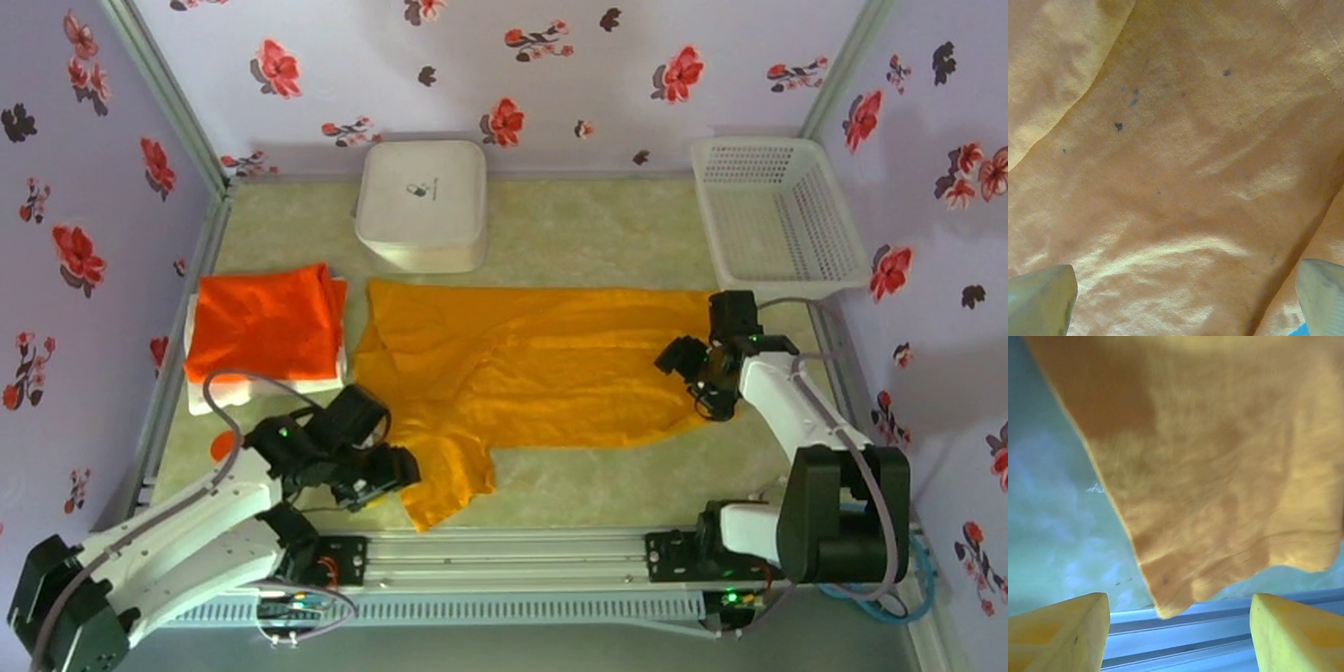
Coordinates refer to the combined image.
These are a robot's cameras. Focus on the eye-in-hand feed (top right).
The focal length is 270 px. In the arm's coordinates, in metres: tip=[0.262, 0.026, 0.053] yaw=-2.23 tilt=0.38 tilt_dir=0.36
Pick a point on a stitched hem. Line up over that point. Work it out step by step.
Stitched hem: at (1336, 73)
Where the gripper would land: (1213, 223)
Error right in the picture: about 0.047 m
Error up in the picture: about 0.067 m
Picture right, in the arm's axes = (cos(yaw), sin(yaw)) = (cos(-2.23), sin(-2.23)) = (-0.612, -0.790)
Picture up, in the arm's axes = (-sin(yaw), cos(yaw)) = (0.790, -0.612)
Move = error right * picture right + error up * picture up = 0.047 * (-0.612, -0.790) + 0.067 * (0.790, -0.612) = (0.024, -0.078) m
Goal = tip + move = (0.262, 0.026) + (0.024, -0.078) = (0.286, -0.052) m
Distance to move = sqrt(0.024^2 + (-0.078)^2) = 0.082 m
Lined up before moving (within 0.02 m)? 0.082 >= 0.02, so no
